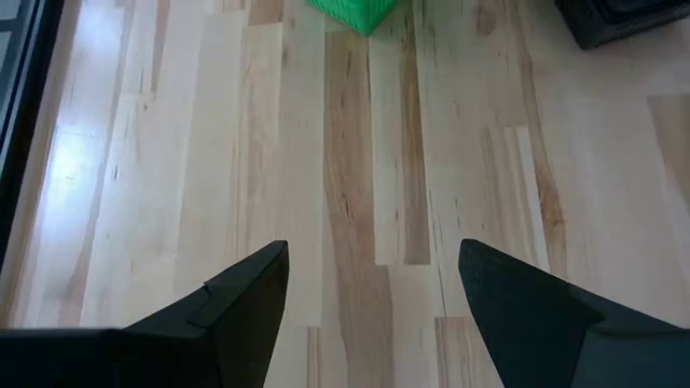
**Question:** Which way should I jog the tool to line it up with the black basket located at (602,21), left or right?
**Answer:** right

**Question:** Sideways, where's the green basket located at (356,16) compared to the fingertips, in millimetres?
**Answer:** left by 3 mm

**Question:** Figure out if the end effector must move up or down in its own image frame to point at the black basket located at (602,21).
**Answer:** up

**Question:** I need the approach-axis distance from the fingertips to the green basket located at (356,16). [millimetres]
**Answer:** 257 mm

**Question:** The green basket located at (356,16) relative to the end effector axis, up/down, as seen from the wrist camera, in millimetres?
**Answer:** up by 102 mm

